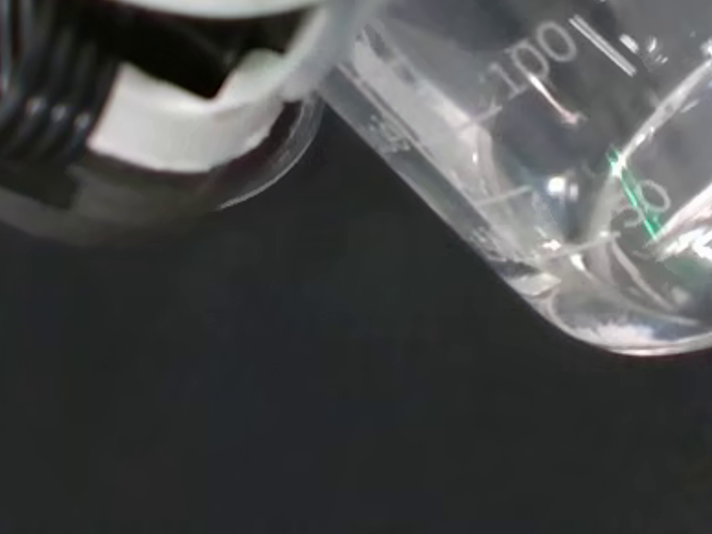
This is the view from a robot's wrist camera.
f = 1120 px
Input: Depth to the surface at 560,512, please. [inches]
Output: 9.0
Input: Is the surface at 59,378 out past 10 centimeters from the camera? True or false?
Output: True
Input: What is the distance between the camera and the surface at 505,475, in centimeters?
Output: 23.1
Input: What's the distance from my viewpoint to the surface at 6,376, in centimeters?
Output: 24.4
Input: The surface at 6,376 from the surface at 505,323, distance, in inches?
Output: 4.3
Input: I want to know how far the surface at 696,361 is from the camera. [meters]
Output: 0.235
